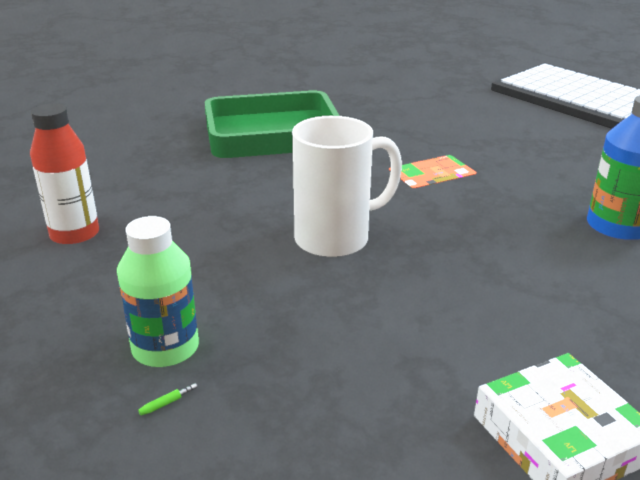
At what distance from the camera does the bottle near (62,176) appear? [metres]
around 0.633 meters

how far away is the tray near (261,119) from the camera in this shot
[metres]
around 0.926 meters

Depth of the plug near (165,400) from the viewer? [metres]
around 0.487 meters

